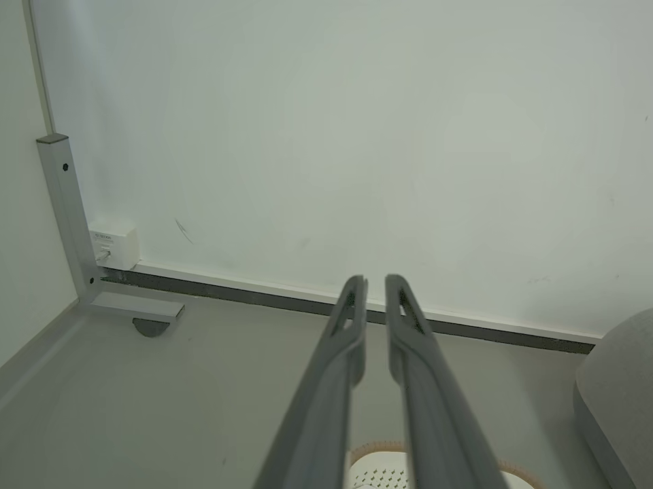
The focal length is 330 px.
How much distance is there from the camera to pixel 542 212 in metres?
0.661

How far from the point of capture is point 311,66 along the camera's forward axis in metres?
0.592

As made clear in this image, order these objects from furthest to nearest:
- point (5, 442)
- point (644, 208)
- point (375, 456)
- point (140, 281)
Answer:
point (140, 281) → point (644, 208) → point (5, 442) → point (375, 456)

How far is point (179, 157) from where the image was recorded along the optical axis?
69.5 cm

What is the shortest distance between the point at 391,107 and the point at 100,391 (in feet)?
2.381

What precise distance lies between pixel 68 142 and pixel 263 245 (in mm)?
375

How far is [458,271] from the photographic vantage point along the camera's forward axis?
0.752 m

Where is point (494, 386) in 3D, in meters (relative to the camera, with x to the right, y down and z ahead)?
(0.387, 0.331, 0.708)

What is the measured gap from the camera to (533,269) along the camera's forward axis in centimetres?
72.9

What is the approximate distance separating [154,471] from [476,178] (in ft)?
2.463

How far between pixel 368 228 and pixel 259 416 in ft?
1.394

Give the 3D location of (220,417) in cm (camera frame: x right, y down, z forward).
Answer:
(-18.5, 30.4, 58.5)

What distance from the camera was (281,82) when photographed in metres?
0.610

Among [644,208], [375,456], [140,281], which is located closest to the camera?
[375,456]

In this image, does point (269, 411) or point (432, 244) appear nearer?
point (269, 411)

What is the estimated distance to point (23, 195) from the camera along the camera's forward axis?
0.526 metres

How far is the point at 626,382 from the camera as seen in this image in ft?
1.569

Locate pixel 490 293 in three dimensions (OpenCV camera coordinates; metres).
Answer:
(0.403, 0.120, 0.770)

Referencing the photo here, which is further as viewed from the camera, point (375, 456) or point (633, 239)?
point (633, 239)

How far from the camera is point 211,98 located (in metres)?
0.637

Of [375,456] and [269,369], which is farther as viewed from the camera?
[269,369]

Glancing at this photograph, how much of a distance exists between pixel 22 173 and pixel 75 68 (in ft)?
0.800

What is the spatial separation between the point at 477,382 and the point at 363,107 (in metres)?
0.643
